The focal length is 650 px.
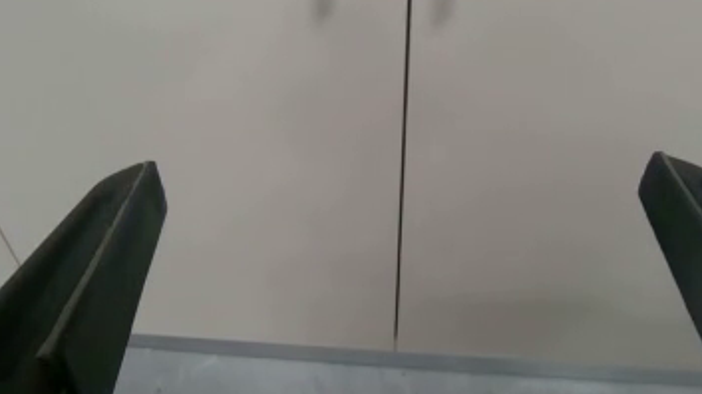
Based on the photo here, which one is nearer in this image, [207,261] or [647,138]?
[647,138]

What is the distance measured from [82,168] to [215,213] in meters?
0.111

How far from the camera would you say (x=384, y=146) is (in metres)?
0.494

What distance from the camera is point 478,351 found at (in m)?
0.663

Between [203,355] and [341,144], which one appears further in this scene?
[203,355]

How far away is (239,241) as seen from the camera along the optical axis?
578 millimetres

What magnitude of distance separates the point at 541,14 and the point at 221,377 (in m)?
0.554

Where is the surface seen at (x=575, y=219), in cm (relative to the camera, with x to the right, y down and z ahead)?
(18.0, 1.8, 52.9)

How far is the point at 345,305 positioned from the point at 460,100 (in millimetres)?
252

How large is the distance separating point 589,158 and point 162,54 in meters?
0.314

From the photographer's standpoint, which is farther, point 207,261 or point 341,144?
point 207,261

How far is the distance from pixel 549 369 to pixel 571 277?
0.726 feet

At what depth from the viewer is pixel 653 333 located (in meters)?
0.622

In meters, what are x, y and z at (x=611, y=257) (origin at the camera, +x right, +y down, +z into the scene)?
(0.220, 0.051, 0.555)

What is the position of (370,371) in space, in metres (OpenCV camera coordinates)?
(0.023, 0.202, 0.767)

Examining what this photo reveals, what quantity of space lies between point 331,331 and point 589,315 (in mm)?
247

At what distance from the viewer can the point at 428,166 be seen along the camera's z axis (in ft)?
1.650

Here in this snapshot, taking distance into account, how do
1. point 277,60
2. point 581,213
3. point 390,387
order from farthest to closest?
point 390,387
point 581,213
point 277,60

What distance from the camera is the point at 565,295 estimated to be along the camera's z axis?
0.593 meters

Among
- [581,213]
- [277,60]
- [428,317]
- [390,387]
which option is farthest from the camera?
[390,387]

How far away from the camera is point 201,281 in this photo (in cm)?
62.0

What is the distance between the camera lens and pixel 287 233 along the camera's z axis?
56.7 cm

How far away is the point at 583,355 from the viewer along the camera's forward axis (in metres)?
0.654
